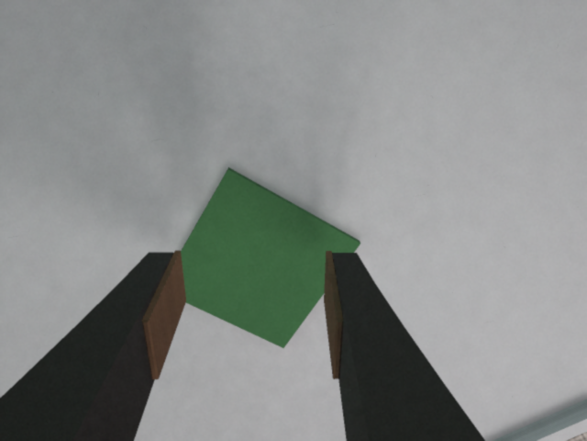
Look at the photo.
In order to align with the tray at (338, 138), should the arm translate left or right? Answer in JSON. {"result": "right"}
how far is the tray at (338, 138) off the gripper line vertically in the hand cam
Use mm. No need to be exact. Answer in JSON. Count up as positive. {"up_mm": 33}
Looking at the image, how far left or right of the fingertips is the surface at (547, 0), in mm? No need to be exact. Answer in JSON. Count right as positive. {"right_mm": 83}
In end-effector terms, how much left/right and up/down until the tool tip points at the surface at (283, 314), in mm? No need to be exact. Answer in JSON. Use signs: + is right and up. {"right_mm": 8, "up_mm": -30}
